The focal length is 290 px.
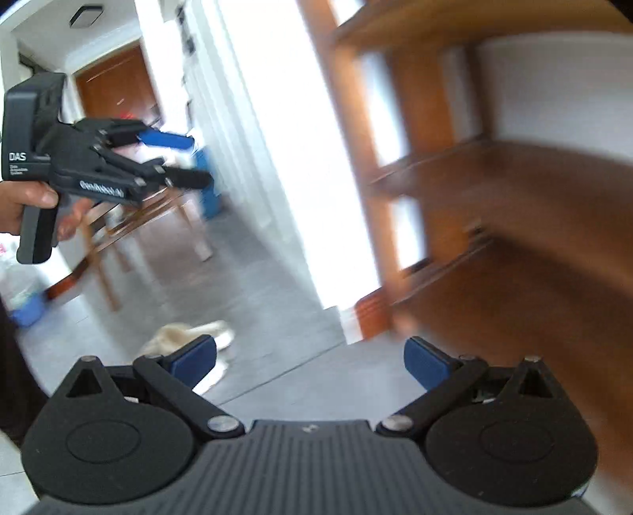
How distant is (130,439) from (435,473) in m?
0.06

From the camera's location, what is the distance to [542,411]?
5.0cm

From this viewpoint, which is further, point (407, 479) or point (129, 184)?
point (129, 184)

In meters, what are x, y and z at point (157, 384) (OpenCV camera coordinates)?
(-0.044, 0.032, 0.070)

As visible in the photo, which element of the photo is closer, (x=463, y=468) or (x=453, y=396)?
(x=463, y=468)

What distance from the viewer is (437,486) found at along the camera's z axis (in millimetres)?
39

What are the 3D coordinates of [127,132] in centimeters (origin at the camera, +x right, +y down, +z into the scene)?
(-33.0, -24.2, 40.7)

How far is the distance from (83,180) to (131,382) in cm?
38.9

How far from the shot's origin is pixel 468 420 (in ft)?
0.18

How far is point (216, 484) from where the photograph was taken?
0.04 meters

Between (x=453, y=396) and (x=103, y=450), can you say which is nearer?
(x=103, y=450)

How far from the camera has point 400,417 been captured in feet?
0.20

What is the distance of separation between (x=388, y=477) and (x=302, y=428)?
2.3cm

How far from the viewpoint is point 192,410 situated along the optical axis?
0.06 metres

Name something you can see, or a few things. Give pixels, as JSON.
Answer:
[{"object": "grey tiled floor", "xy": [277, 277]}, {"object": "wooden chair", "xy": [139, 222]}]

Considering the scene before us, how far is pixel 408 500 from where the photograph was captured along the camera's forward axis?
3.7 cm

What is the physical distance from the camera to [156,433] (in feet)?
0.16
